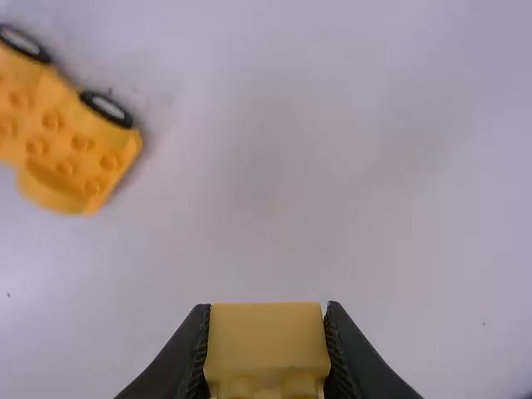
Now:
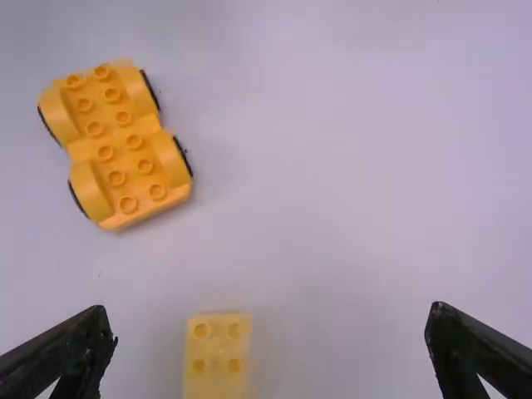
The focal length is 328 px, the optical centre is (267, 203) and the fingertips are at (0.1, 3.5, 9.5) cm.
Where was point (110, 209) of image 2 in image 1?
[81, 199]
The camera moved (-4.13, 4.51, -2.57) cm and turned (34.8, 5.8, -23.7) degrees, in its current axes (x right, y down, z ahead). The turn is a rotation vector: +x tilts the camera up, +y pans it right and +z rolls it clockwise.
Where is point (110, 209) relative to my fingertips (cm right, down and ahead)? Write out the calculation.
Match in image 1: (81, 199)
Lens distortion: small
Corrected for the turn = (81, 199) rotated by (-34.8, -5.8, 23.7) degrees = (-16, 318)
Disparity in x = -16 - 110 = -126 px
Pixels from centre = -16 - 267 = -283 px
Depth = (focal length · move right - pixels from centre · move ahead) / disparity = (328 · (-4.13) - (-283) · (-2.57)) / (-126) = (-1354.64 - 727.31) / (-126) = -2081.95 / (-126) = 16.5 cm
Right of the camera = (x - centre x) · depth / focal length = (110 - 267) · 16.5 / 328 = -7.9 cm
Down from the camera = (y - centre y) · depth / focal length = (209 - 203) · 16.5 / 328 = 0.3 cm
From the fingertips = (right, down, depth) - fingertips = (-7.9, 0.3, 16.5) - (0.1, 3.5, 9.5) = (-8.0, -3.2, 7.0) cm
Is that point where the fingertips would close? no
